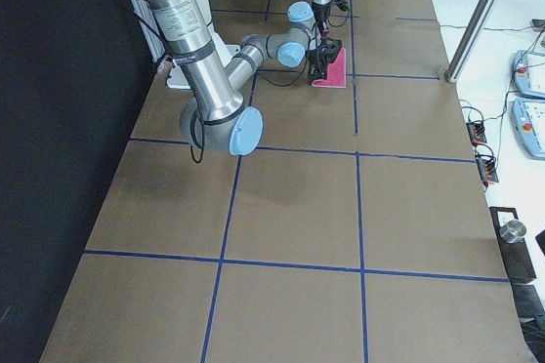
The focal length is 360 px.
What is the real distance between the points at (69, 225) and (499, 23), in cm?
210.5
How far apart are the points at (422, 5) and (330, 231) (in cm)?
130.5
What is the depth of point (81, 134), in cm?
113.2
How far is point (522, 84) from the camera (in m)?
1.540
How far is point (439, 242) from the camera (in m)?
1.058
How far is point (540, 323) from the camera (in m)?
1.012
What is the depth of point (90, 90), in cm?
114.7
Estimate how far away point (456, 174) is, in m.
1.193
